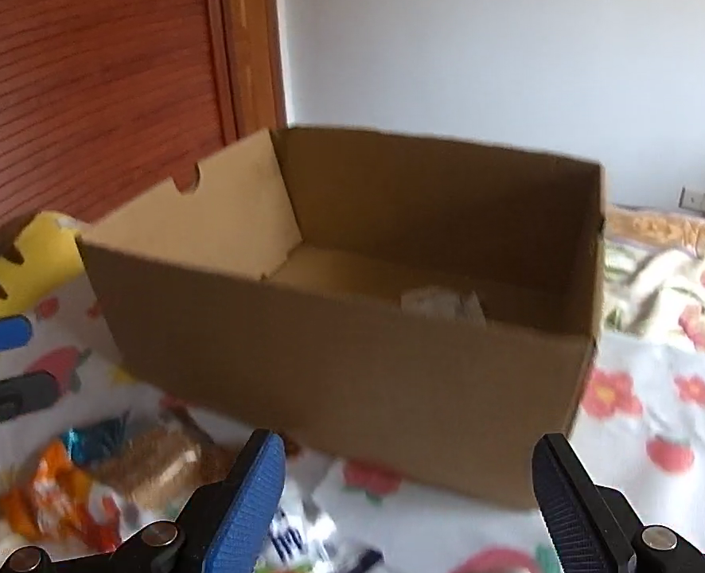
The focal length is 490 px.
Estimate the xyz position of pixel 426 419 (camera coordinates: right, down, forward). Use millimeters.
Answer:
(34, 62, 223)

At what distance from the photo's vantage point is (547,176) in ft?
1.17

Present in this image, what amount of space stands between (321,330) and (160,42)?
3.267 feet

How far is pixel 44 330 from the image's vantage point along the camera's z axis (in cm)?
41.1

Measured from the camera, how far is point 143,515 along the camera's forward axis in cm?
22.1

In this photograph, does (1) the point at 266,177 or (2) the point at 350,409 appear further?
(1) the point at 266,177

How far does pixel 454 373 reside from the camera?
0.20 meters

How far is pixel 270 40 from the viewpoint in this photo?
1995mm

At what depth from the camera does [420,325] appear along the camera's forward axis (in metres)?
0.19

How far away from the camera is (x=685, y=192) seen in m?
1.57

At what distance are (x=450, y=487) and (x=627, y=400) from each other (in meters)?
0.14

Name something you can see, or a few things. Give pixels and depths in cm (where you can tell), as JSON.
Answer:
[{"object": "pale packet", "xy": [440, 302]}, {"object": "blue-and-white packet", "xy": [301, 560], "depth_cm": 21.0}]

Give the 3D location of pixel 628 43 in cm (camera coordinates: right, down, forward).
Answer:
(96.5, -90.4, 141.4)

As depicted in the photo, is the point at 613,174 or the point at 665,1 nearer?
the point at 665,1

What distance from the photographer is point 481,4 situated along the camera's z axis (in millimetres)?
1609

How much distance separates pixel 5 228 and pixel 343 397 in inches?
27.45

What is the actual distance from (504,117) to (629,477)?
182.3cm

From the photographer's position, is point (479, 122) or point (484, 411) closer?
point (484, 411)
